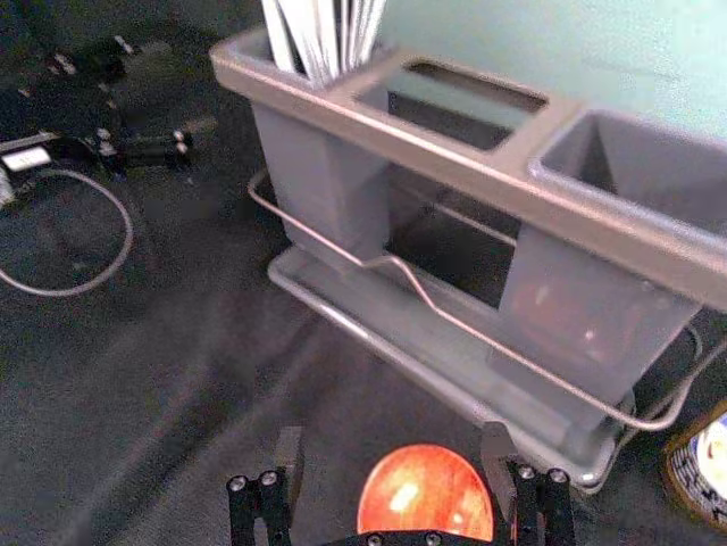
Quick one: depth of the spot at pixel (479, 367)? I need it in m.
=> 0.258 metres
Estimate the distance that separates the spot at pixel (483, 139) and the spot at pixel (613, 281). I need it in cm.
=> 32.5 centimetres
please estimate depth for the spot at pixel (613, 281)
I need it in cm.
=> 14.6 centimetres
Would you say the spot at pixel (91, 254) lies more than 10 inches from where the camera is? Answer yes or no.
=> yes
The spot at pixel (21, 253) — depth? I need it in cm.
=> 34.3 centimetres
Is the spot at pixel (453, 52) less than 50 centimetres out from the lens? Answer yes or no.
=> no
